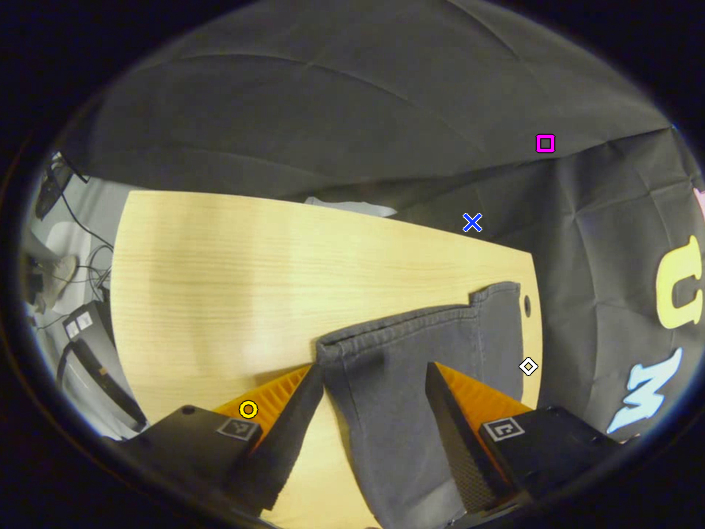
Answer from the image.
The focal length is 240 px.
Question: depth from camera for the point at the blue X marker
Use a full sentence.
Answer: The point at the blue X marker sits 41.1 in from the camera.

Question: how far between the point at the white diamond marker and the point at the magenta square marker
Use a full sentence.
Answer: The distance from the point at the white diamond marker to the point at the magenta square marker is 36.8 in.

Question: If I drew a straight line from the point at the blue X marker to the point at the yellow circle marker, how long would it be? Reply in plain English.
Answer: Straight-line distance, the point at the blue X marker to the point at the yellow circle marker: 47.3 in.

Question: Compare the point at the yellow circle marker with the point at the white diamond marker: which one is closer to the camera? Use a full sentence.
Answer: Looking at the point at the yellow circle marker and the point at the white diamond marker, what sits nearer the lens is the point at the yellow circle marker.

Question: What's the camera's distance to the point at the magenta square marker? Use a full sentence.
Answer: The point at the magenta square marker is at a depth of 22.6 in.

